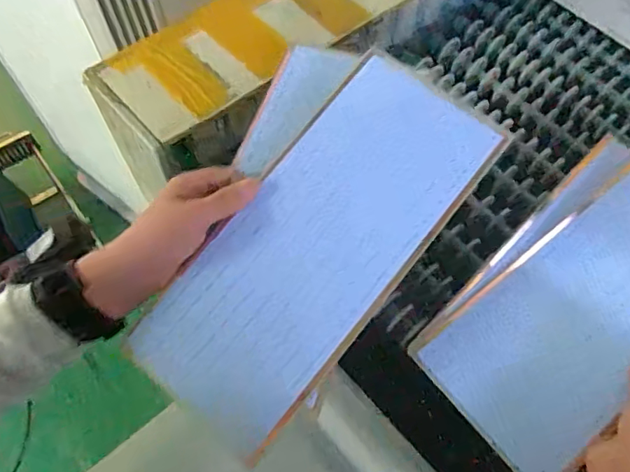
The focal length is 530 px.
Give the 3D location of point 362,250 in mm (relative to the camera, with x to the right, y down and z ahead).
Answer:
(41, 13, 452)

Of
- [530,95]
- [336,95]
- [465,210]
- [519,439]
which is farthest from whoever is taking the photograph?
[530,95]

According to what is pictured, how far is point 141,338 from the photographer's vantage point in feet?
1.487

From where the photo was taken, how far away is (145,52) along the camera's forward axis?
612 millimetres

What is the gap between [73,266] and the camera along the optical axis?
0.439m

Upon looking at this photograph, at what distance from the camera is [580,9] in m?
0.727

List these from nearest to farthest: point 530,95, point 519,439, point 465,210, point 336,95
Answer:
point 519,439 → point 336,95 → point 465,210 → point 530,95

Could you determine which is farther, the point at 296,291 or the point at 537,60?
the point at 537,60

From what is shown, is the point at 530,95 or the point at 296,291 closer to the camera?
the point at 296,291

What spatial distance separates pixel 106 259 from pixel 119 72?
0.850ft

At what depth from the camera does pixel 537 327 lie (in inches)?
18.40

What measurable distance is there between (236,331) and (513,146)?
414mm

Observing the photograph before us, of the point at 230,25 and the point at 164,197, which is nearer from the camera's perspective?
the point at 164,197

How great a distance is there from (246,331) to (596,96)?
0.564m

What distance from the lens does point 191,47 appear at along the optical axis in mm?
610

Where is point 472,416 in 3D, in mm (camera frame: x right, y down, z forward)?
(133, 153, 438)

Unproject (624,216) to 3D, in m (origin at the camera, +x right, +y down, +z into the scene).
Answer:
(0.313, -0.020, 0.518)

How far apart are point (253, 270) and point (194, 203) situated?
0.076 metres

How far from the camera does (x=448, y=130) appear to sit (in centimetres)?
45.3

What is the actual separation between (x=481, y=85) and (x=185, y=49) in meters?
0.380

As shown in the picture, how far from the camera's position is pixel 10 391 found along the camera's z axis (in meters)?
0.432

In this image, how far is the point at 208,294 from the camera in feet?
1.496
